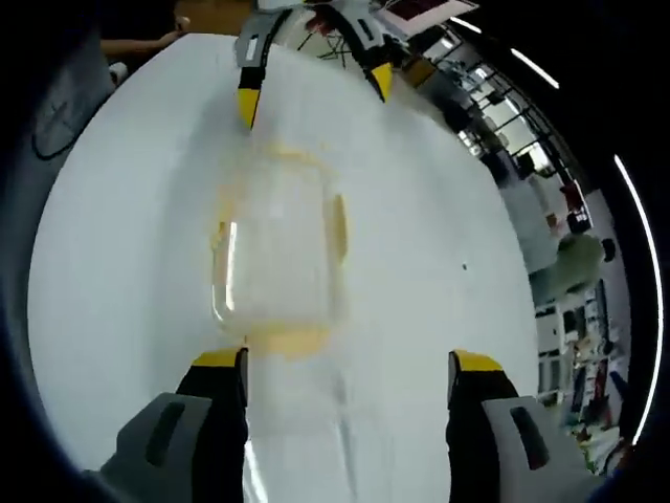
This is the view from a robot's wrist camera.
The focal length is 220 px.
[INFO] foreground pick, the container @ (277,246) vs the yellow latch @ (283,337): yellow latch
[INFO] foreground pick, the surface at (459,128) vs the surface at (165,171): surface at (165,171)
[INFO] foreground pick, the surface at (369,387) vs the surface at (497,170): surface at (369,387)
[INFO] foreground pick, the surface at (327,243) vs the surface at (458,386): surface at (458,386)
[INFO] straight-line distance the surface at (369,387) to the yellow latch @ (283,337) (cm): 9.4
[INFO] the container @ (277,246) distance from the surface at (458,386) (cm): 16.3
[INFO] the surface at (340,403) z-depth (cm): 16.1
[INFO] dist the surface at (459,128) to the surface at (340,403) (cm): 504.3
